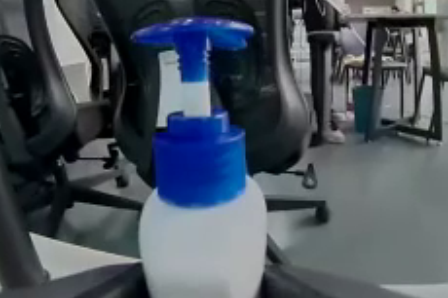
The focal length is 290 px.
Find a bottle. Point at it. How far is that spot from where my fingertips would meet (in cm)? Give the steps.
Where the fingertips would meet: pixel (187, 261), depth: about 10.7 cm
Bottle: pixel (205, 213), depth: about 9.1 cm
Ahead = object depth - fingertip depth = 9.1 - 10.7 = -1.6 cm
Right of the fingertips: about 0.7 cm
Down from the fingertips: about -2.5 cm
Total distance = sqrt(ahead^2 + right^2 + down^2) = sqrt((-1.6)^2 + 0.7^2 + (-2.5)^2) = 3.0 cm
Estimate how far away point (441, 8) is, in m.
4.319
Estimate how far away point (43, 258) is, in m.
0.259
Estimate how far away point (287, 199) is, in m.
1.002
